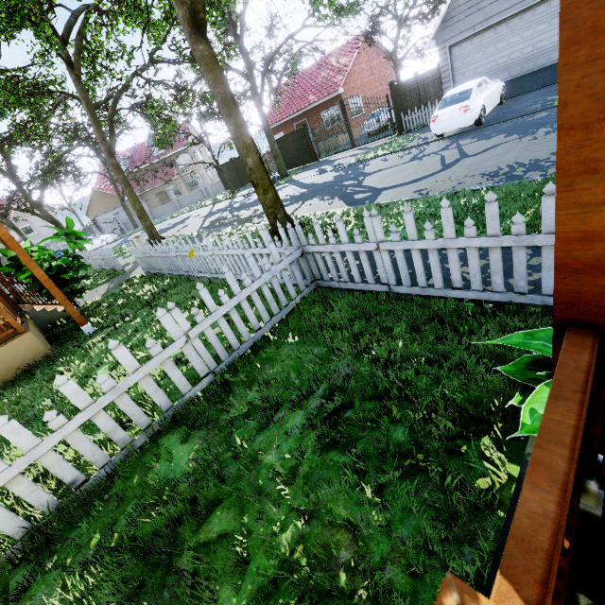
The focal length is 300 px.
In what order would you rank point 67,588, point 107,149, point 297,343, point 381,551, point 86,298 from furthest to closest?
point 107,149
point 86,298
point 297,343
point 67,588
point 381,551

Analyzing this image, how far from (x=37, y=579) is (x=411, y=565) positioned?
2761 mm

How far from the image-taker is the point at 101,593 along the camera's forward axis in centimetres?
205

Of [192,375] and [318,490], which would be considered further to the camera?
[192,375]

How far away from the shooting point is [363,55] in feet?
82.5

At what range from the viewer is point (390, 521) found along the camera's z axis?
1.80 m

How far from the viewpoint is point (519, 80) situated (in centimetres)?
1394

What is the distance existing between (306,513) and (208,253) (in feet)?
18.2

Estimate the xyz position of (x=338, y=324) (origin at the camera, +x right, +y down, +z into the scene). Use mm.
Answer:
(450, 275, 3744)

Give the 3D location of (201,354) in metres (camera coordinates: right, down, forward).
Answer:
(-1.15, 0.60, 3.46)

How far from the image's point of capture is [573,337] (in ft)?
2.81

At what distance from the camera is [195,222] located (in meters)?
20.0

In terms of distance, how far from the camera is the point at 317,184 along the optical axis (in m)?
14.5

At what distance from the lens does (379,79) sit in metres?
27.0

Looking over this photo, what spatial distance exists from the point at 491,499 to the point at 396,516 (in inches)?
21.3

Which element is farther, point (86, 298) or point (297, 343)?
point (86, 298)

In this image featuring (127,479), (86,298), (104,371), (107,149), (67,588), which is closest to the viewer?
(67,588)

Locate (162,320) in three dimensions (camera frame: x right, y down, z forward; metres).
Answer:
(-1.45, 0.19, 3.12)

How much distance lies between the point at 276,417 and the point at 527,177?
21.8 feet

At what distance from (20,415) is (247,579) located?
16.1 ft

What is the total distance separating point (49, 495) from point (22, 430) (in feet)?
2.18

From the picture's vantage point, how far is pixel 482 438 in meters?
2.02

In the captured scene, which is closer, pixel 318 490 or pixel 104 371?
pixel 318 490
